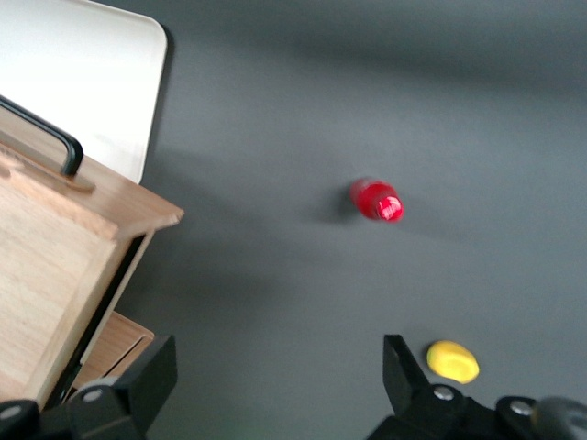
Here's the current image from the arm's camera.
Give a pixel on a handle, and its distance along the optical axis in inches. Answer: x=71, y=153, 11.8 in
